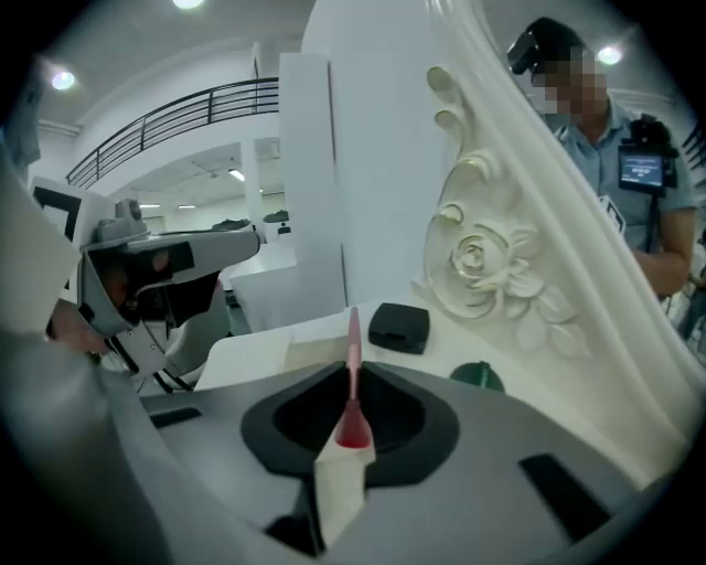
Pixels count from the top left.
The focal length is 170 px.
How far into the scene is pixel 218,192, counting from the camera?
3.119m.

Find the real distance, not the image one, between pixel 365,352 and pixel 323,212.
0.732m.

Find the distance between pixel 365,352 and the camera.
0.165m.

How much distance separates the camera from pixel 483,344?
0.151m.

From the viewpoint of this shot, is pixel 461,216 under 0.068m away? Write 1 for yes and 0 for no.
0

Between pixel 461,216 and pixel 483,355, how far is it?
0.149m.

